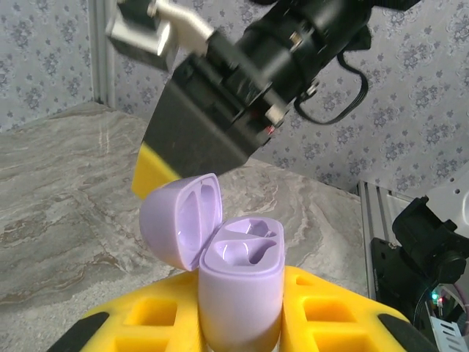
For the tool tip to get to the lilac case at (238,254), move it 1 mm left, 21 mm up and 10 mm back.
With respect to the fingers, the lid at (181,214) is located on the left.
Seen from the camera, the lid at (181,214) lies at a depth of 72 mm.
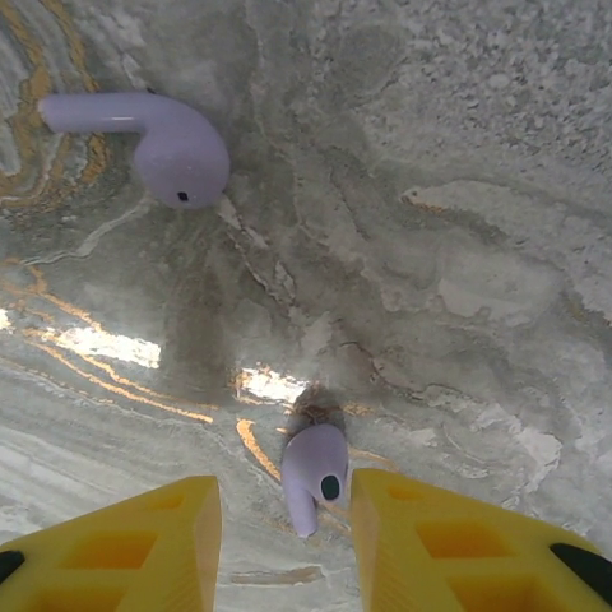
For the tool tip to get to the lilac earbud at (180,158), move it 17 mm left, 59 mm up and 12 mm forward.
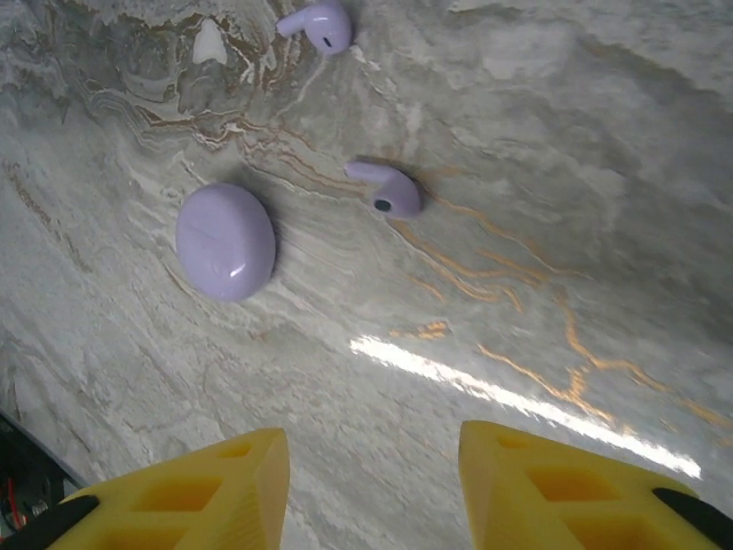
For the tool tip to get to the round lilac charging case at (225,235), move it 56 mm left, 12 mm up and 95 mm forward.
